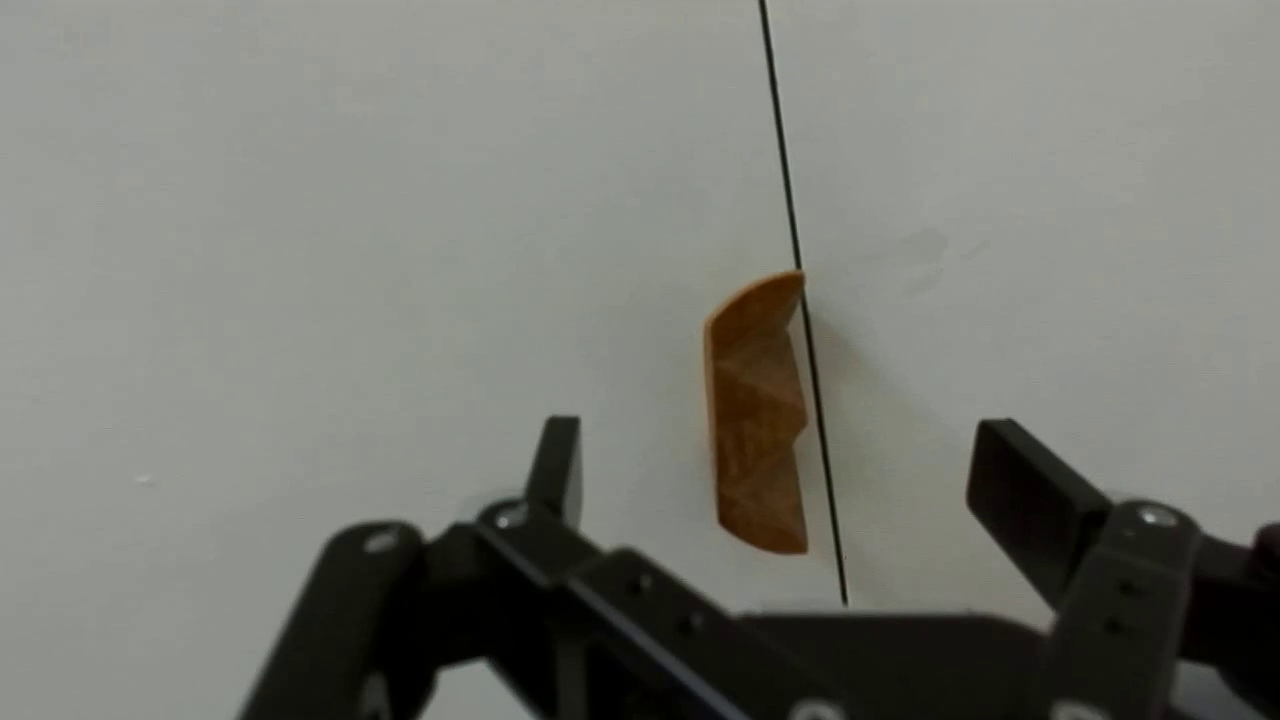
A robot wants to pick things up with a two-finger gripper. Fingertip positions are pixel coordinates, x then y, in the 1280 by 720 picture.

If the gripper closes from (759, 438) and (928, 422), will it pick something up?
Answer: No

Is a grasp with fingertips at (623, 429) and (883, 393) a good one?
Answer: Yes

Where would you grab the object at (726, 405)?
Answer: [[665, 403], [837, 391]]

